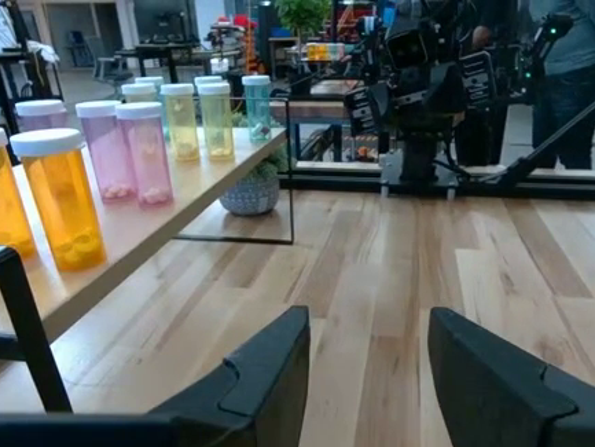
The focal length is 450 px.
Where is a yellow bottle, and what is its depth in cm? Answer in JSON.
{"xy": [48, 149], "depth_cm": 18.1}
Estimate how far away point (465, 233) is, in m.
0.603
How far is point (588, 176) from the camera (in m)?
0.747
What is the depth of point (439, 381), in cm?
9.7
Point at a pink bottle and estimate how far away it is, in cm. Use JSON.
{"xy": [96, 112], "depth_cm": 26.6}
